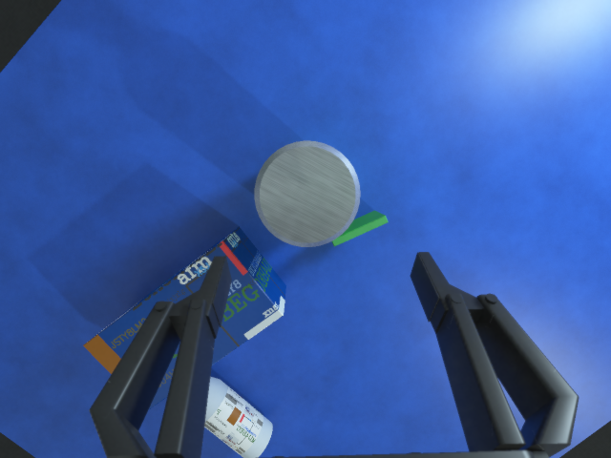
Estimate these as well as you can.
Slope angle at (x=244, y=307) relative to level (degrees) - 0°
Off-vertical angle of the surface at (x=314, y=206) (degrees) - 90°
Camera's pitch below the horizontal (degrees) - 79°
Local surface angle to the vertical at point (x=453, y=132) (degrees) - 90°
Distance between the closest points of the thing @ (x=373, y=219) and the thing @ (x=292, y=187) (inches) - 0.6 in
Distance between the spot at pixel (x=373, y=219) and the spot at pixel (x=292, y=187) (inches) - 4.3 in
